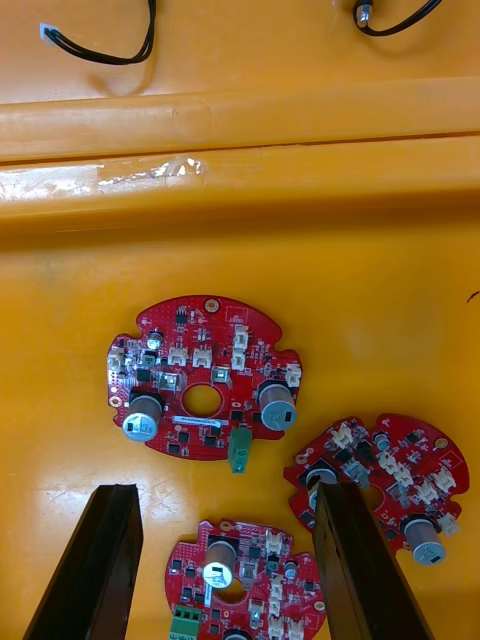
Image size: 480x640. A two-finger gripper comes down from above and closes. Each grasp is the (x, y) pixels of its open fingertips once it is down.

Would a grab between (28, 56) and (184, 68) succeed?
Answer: Yes

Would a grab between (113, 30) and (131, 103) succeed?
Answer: Yes

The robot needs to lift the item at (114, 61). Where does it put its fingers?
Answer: [[102, 27], [126, 106]]

